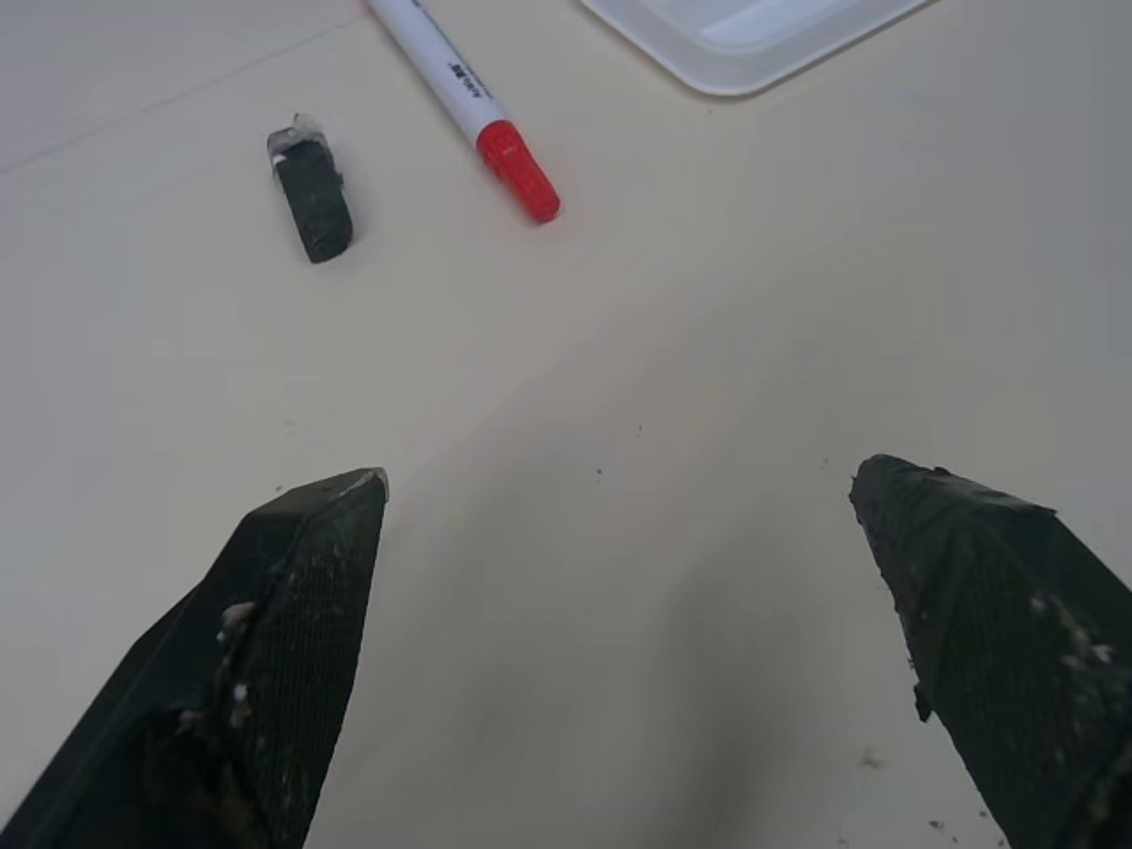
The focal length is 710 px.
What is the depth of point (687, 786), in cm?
13.1
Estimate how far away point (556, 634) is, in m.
0.143
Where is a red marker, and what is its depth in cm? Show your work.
Pixel: (411, 25)
Opposite edges: (451, 116), (487, 90)
Span in the image = √((487 - 451)² + (116 - 90)²) = 44 px
Actual span ≈ 1.4 cm
Distance from the camera = focal length · actual span / span in the image = 710 · 1.4 / 44 = 22.6 cm
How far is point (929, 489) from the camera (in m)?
0.085
